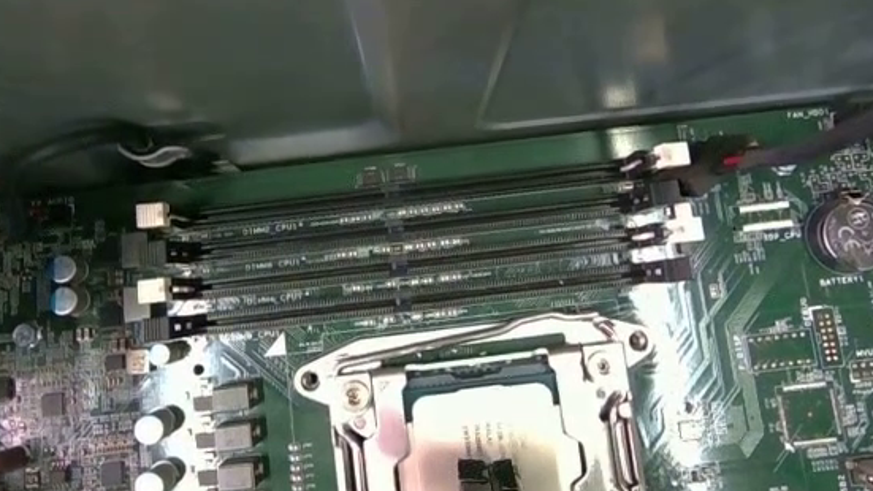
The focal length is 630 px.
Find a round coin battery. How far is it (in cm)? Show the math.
Pixel: (850, 233)
Edge pixels: (850, 190), (850, 271)
Span in the image = 271 - 190 = 81 px
Real span ≈ 2.3 cm
Depth = focal length * real span / span in the image = 630 * 2.3 / 81 = 17.9 cm
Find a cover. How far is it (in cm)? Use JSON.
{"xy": [381, 444], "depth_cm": 17.0}
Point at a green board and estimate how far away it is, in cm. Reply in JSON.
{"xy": [791, 349], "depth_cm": 17.9}
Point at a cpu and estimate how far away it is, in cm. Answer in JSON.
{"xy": [493, 431], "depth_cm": 16.9}
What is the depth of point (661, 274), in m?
0.171
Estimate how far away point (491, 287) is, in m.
0.181
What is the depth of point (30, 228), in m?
0.187
